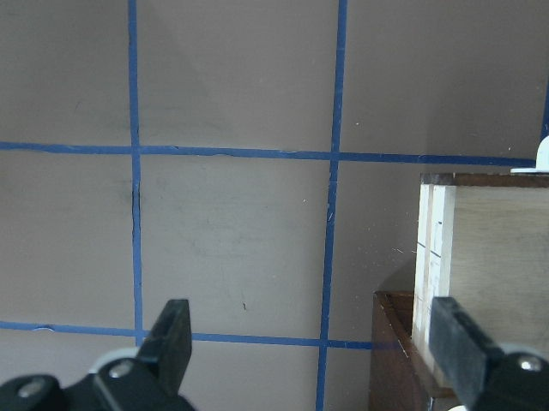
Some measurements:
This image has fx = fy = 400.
Question: please estimate depth for point <345, 369>
(Unit: millimeters) Leave out the unit.
Answer: 516

Question: quick check: point <509, 340> or point <295, 199> closer to cam?
Answer: point <509, 340>

Question: Camera distance of point <407, 305> (millimeters)? Leave out the unit.
Answer: 454

